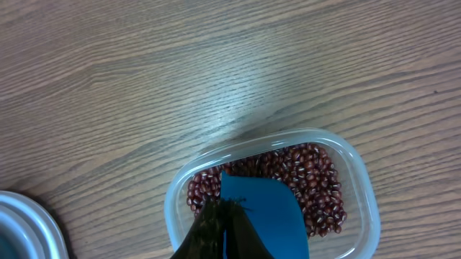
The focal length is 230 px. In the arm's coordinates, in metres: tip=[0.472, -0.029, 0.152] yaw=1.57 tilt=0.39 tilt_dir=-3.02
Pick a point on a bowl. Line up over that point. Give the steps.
Bowl: pixel (362, 234)
Going straight down, the gripper lands at: (235, 161)
Error right in the image ≈ 0.098 m
Error up in the image ≈ -0.050 m
Image right, in the arm's axes = (cos(yaw), sin(yaw)) = (cos(1.57), sin(1.57)) = (0.001, 1.000)
Image up, in the arm's axes = (-sin(yaw), cos(yaw)) = (-1.000, 0.001)
Move = error right × image right + error up × image up = 0.098 × (0.001, 1.000) + (-0.050) × (-1.000, 0.001) = (0.050, 0.098) m
Target = tip + move = (0.472, -0.029) + (0.050, 0.098) = (0.522, 0.069) m
Distance to move = √(0.050² + 0.098²) = 0.110 m
Lined up to begin with (within 0.02 m)? 0.110 ≥ 0.02, so no
